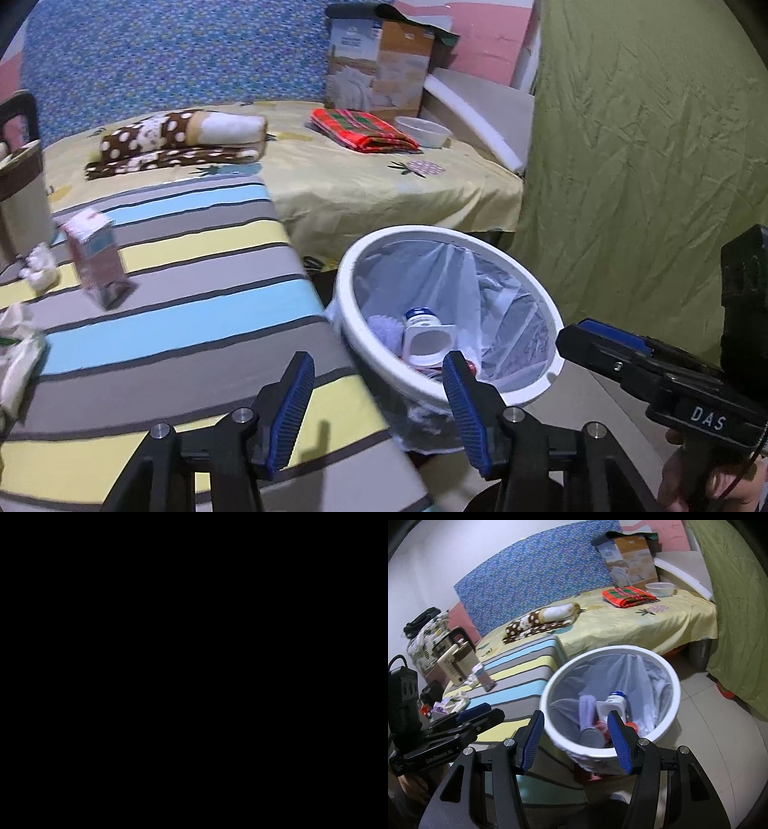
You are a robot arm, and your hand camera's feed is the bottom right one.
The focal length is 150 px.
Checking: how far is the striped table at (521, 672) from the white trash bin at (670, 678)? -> About 35.2 cm
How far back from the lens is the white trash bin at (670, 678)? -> About 20.4 cm
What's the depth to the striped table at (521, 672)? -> About 38.4 cm
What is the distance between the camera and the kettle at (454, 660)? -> About 40.9 cm
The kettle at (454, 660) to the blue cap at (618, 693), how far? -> About 56.0 cm
